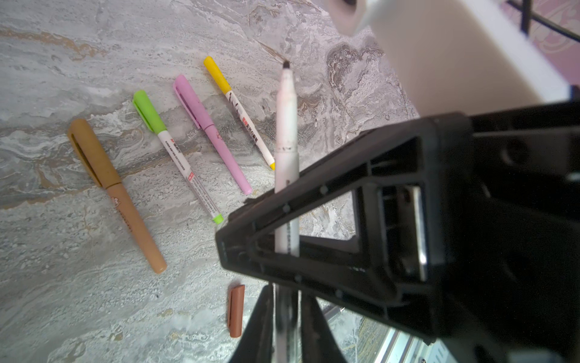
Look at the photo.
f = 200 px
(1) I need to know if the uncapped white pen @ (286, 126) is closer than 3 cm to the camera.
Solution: No.
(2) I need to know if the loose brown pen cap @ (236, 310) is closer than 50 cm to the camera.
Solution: Yes.
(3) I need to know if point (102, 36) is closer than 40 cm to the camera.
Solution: Yes.
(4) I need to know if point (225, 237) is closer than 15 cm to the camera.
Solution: Yes.
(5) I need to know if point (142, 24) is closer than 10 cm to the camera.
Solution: No.
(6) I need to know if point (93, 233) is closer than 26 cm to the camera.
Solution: Yes.
